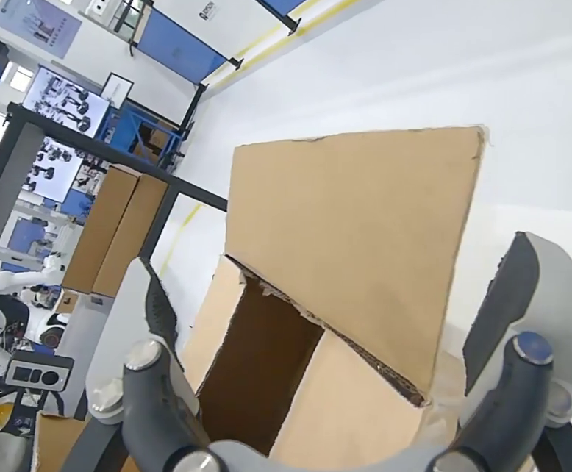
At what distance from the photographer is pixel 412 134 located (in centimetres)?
15.9

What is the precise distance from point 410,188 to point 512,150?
96.6 centimetres

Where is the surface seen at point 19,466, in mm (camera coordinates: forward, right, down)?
(386, -261, 227)

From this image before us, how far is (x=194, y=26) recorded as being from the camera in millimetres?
3277

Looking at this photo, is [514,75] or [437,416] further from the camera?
[514,75]

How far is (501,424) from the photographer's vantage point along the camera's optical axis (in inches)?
2.38

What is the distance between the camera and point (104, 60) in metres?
3.710

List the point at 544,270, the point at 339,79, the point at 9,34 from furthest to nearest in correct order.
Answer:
the point at 9,34 → the point at 339,79 → the point at 544,270

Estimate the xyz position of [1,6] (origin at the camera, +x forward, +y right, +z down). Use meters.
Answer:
(3.360, -2.585, -2.065)

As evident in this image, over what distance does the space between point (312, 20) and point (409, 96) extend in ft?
5.101

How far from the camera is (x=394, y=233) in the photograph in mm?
162

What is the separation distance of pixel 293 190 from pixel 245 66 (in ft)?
11.579

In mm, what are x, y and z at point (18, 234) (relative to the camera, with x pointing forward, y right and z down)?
(3775, -2535, 2)

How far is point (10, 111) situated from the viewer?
29.46 inches

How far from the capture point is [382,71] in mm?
1597

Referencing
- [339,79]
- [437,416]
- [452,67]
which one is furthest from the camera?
[339,79]

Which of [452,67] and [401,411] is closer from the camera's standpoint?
[401,411]

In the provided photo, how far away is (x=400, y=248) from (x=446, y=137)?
5.3 cm

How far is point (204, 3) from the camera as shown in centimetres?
292.8

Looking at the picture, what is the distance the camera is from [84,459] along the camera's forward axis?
0.253ft

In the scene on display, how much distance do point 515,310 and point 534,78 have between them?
1189 mm

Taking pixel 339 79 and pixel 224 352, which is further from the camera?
pixel 339 79

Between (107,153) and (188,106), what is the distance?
3.514 metres
